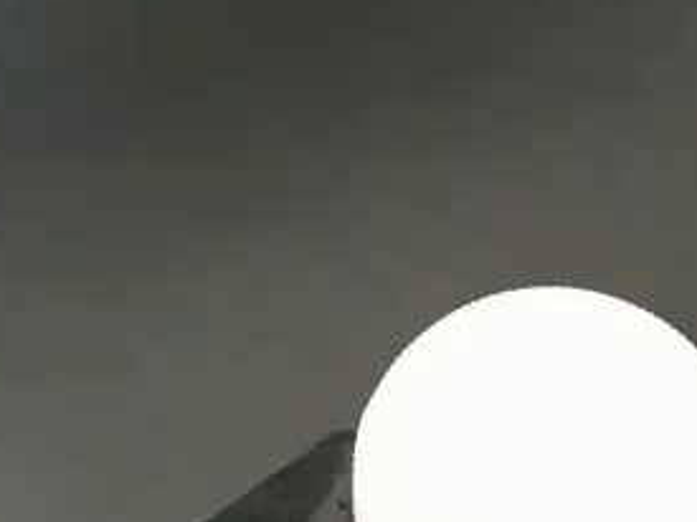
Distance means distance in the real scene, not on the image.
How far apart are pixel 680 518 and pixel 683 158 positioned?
3.75 inches

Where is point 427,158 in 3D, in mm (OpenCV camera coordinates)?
(17, -21, 171)

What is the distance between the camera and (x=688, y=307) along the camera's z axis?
0.492 feet

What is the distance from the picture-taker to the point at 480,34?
0.174 metres

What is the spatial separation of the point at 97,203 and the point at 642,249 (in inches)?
4.56

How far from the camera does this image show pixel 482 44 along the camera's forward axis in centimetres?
17.3

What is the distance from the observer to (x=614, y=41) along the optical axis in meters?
0.166

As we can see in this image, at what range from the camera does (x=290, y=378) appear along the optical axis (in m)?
0.167

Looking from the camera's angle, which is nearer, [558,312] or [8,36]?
[558,312]

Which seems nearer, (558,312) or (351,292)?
(558,312)

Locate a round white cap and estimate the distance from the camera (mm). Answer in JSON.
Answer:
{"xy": [553, 492], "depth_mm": 84}

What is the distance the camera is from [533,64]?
169 mm

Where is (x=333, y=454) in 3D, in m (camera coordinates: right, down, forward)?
(-0.002, 0.023, 0.096)

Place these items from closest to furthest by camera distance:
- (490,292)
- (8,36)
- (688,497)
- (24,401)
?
(688,497) < (490,292) < (24,401) < (8,36)

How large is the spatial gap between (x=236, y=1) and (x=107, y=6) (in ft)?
0.100

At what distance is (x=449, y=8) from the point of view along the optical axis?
0.177 m

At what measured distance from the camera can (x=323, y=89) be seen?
0.180 metres
